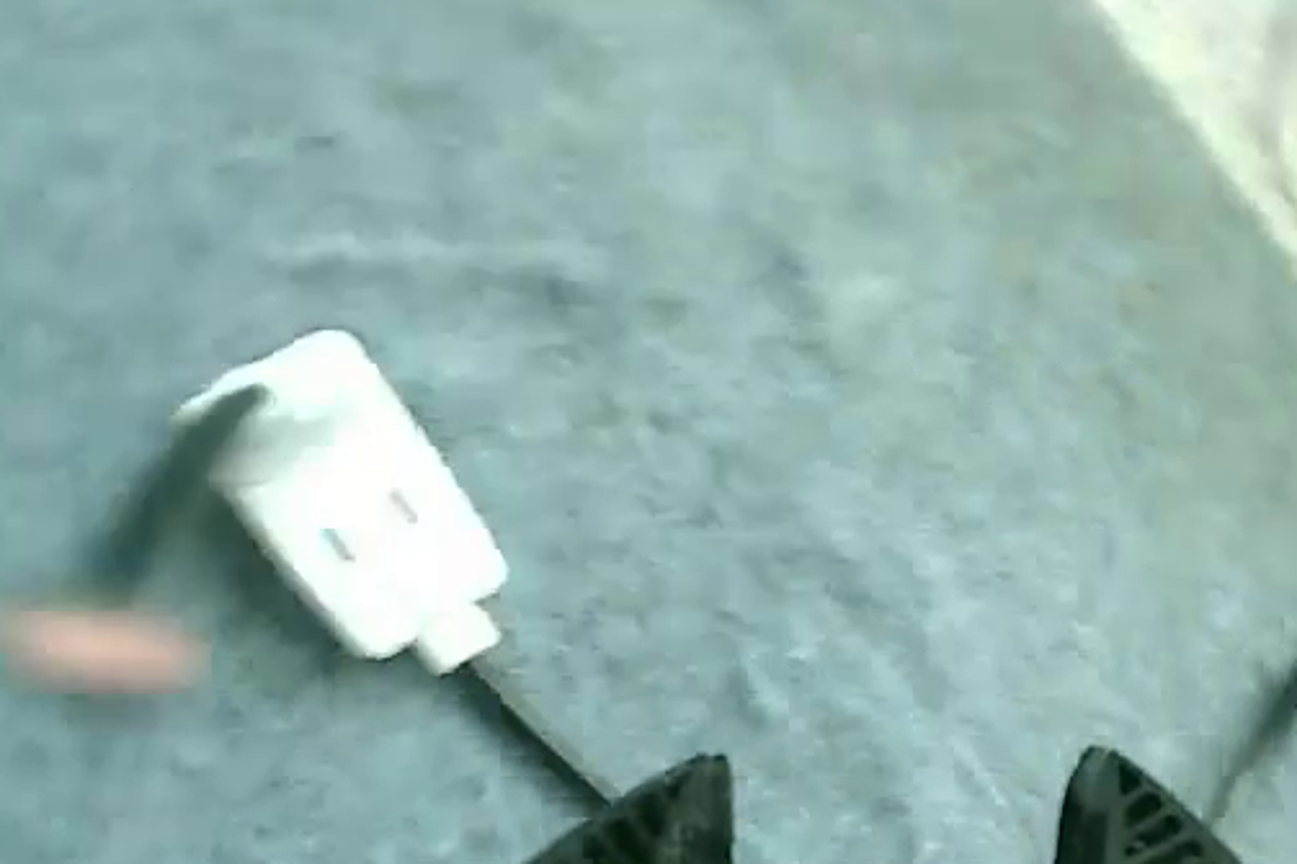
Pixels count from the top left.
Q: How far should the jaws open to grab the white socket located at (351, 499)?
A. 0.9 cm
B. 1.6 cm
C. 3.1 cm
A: C
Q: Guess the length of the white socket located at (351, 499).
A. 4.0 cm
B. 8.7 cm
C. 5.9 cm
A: C
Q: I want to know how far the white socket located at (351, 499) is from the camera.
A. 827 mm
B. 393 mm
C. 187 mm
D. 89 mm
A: C
